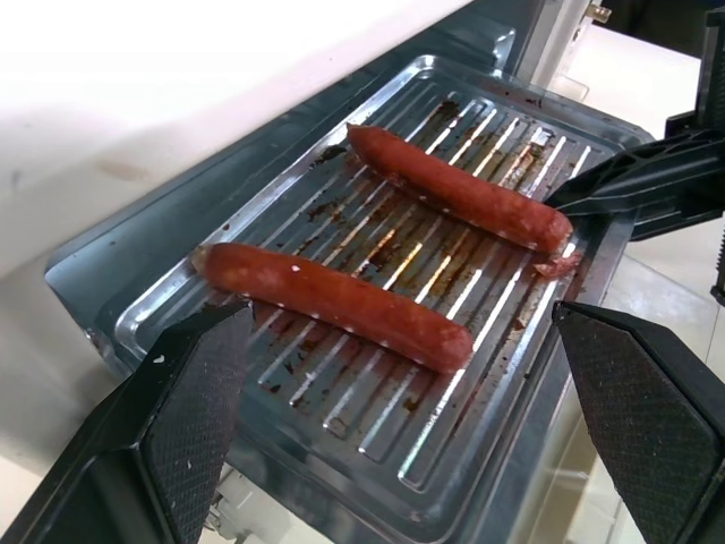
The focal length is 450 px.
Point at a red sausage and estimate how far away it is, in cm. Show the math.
Location: (290, 282)
Edge pixels: (198, 249), (470, 352)
Size in the image = sqrt((470 - 198)^2 + (352 - 249)^2) = 291 px
Actual size: about 11.5 cm
Depth = focal length * actual size / size in the image = 450 * 11.5 / 291 = 17.8 cm
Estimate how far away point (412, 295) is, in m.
0.187
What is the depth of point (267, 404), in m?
0.154
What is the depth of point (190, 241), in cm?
19.2
